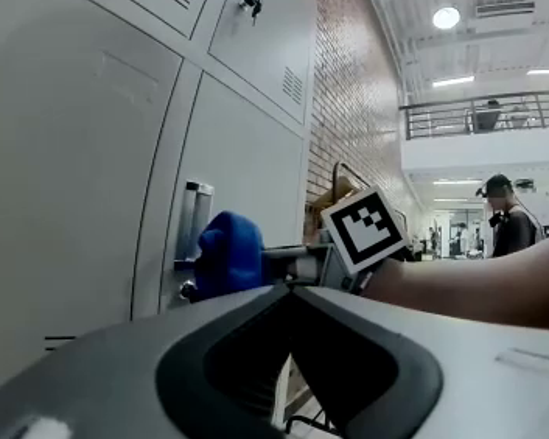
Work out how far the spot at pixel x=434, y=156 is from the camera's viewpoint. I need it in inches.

149.8 inches.

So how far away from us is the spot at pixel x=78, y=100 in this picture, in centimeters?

16.1 centimeters.

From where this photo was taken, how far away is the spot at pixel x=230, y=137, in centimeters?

31.5 centimeters.

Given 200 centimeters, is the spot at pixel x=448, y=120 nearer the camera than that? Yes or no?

No.

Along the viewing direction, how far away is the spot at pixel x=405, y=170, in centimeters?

410.0 centimeters.

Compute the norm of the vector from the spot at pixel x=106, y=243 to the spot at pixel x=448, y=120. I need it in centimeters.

574.8 centimeters.

